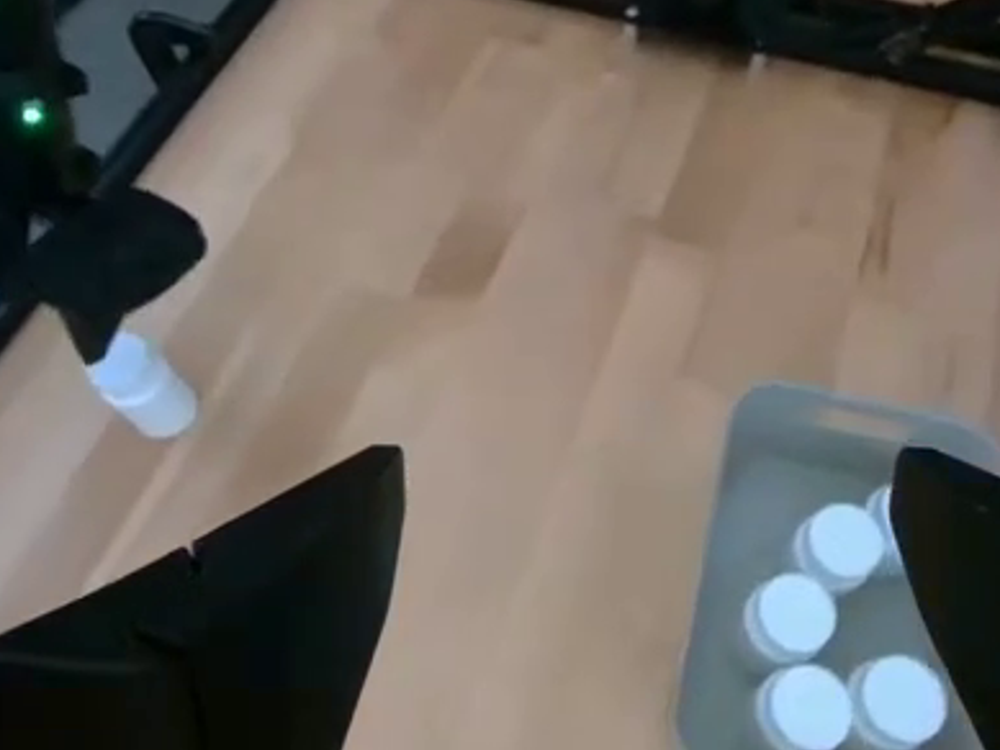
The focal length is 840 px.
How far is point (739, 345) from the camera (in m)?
0.55
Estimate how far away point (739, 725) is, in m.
0.43
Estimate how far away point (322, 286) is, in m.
0.58
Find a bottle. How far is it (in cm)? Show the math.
Pixel: (134, 378)
Edges: (120, 412), (167, 365)
Apparent span = √((167 − 120)² + (412 − 365)²) = 66 px
Real span ≈ 3.7 cm
Depth = focal length × real span ÷ apparent span = 840 × 3.7 ÷ 66 = 47.1 cm
